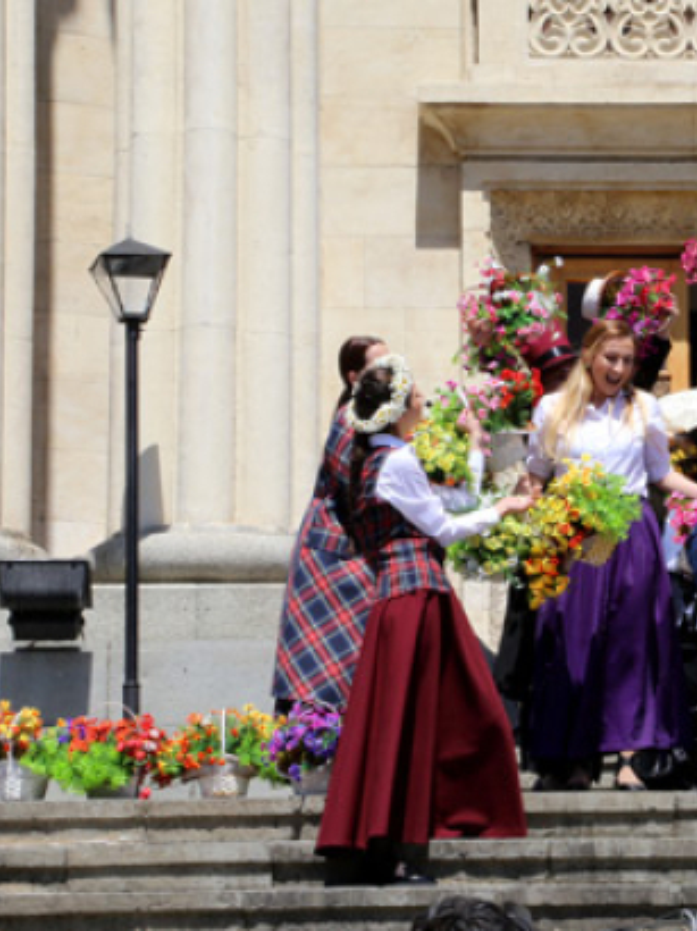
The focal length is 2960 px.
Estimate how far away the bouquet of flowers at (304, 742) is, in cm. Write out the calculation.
Endpoints: (299, 702), (299, 782)
Real size ≈ 30.3 cm
Apparent size = 782 − 702 = 80 px
Depth = focal length × real size / apparent size = 2960 × 30.3 / 80 = 1121.1 cm
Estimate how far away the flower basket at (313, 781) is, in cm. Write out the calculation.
Endpoints: (291, 782), (329, 782)
Real size ≈ 14.4 cm
Apparent size = 329 − 291 = 38 px
Depth = focal length × real size / apparent size = 2960 × 14.4 / 38 = 1121.7 cm
